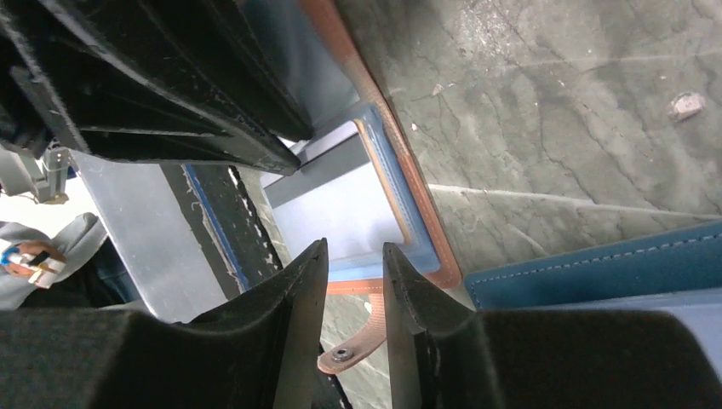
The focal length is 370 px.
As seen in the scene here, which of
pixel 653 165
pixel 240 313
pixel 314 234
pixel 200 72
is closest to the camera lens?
pixel 240 313

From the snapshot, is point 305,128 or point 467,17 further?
point 305,128

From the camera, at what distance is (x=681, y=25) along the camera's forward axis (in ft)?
0.273

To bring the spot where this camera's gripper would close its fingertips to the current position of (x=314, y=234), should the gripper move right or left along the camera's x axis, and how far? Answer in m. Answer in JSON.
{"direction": "left", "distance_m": 0.022}

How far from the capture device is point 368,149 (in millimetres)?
153

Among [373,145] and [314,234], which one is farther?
[314,234]

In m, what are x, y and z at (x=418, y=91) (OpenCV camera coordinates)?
(0.018, -0.040, 0.134)

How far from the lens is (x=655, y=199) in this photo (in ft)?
0.323

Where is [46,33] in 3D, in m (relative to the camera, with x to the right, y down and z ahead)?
(-0.082, -0.043, 0.093)

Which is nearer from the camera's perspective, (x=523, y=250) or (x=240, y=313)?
(x=240, y=313)

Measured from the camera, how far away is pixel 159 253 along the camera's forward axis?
0.451 metres

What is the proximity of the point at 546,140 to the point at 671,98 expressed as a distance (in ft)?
0.101

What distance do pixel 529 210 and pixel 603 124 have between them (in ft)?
0.114

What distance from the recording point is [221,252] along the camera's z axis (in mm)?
307

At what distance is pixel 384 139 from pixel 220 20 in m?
0.072

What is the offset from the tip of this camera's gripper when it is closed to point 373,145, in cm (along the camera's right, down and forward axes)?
(0.8, -4.2, 0.2)

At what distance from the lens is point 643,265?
0.102m

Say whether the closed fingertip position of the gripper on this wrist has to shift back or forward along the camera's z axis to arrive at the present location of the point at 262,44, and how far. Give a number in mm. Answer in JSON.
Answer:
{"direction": "forward", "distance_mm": 26}

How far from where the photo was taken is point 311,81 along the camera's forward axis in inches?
6.46

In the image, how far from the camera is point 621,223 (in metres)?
0.106

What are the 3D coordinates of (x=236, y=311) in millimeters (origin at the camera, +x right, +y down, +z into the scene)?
(-27, 23, 77)

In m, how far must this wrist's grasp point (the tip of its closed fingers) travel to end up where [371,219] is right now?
0.022

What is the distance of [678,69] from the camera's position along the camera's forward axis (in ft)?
0.283

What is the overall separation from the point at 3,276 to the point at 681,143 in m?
1.224

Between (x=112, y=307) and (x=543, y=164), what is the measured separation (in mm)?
1109

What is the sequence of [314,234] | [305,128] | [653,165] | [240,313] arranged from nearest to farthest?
[240,313]
[653,165]
[305,128]
[314,234]

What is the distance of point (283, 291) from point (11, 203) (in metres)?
1.307
